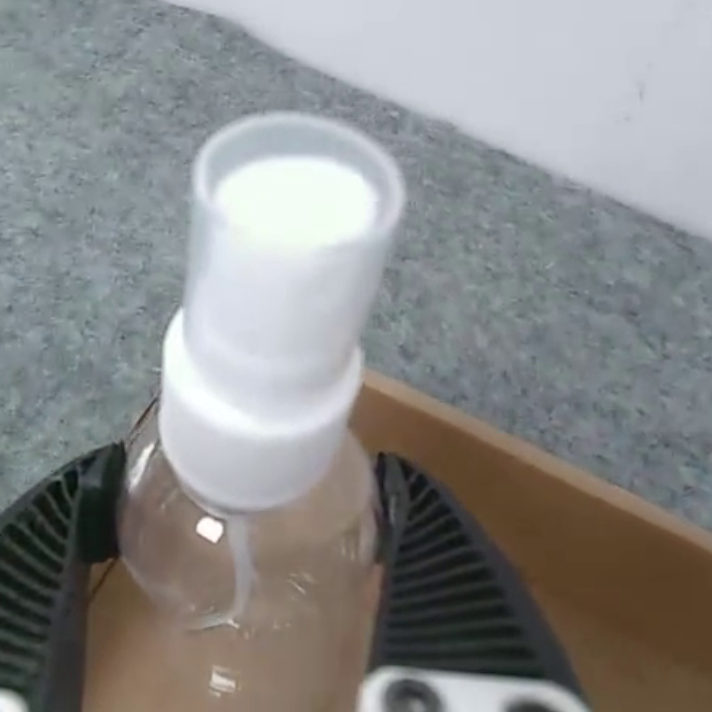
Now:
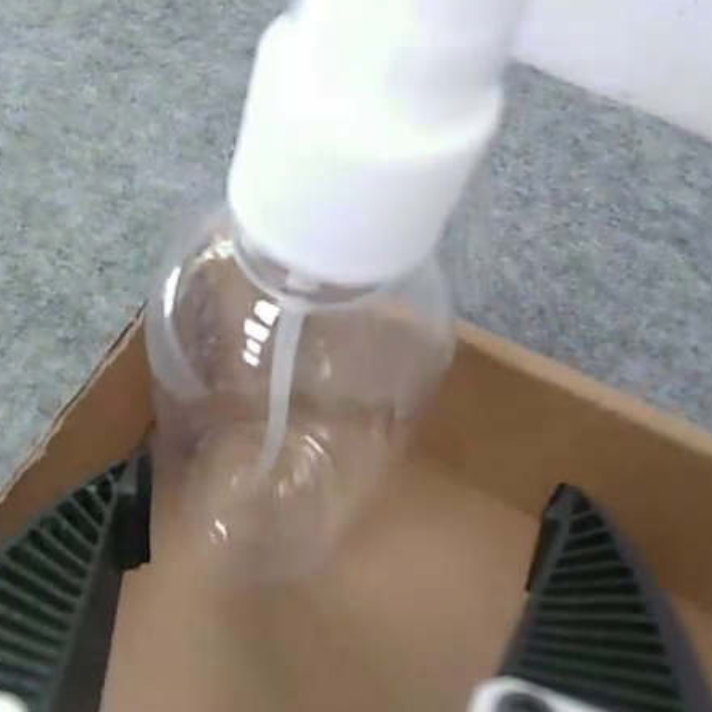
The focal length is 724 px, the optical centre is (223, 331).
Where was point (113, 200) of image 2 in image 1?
[134, 275]
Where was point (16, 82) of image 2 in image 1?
[49, 168]
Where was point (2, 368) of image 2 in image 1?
[39, 426]
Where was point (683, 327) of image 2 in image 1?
[630, 391]
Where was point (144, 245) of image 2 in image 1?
[160, 316]
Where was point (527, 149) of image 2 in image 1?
[496, 228]
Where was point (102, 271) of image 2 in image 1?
[124, 339]
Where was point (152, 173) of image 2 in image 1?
[167, 251]
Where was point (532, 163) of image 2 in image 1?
[501, 241]
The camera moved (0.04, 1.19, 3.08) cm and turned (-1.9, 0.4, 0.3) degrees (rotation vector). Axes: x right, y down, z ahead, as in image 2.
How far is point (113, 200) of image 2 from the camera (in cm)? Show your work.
Same point in image 1: (134, 275)
Lens distortion: small
Without the rotation = (134, 275) rotated by (1.9, -0.4, -0.3) degrees = (128, 251)
Disparity in y = 251 − 200 = 51 px
Pixels from centre = 251 − 331 = -80 px
Depth = (focal length × move down − pixels from centre × move ahead) / disparity = (724 × 1.19 − (-80) × 3.08) / 51 = (861.56 − (-246.4)) / 51 = 1107.96 / 51 = 21.7 cm
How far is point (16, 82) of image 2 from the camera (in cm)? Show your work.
Same point in image 1: (49, 168)
Lens distortion: small
Without the rotation = (49, 168) rotated by (1.9, -0.4, -0.3) degrees = (41, 143)
Disparity in y = 143 − 82 = 61 px
Pixels from centre = 143 − 331 = -188 px
Depth = (focal length × move down − pixels from centre × move ahead) / disparity = (724 × 1.19 − (-188) × 3.08) / 61 = (861.56 − (-579.04)) / 61 = 1440.6 / 61 = 23.6 cm
